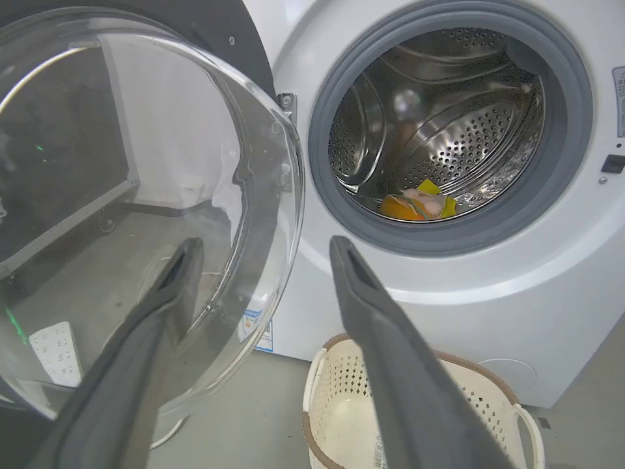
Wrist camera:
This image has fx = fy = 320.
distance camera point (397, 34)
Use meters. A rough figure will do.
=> 0.38 meters
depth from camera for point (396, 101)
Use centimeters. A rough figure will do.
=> 76 centimeters
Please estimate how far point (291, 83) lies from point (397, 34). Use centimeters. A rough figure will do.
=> 14 centimeters
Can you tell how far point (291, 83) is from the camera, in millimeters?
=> 424 millimeters
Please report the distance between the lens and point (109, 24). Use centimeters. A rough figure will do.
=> 17 centimeters
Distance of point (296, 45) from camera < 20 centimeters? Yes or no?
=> no
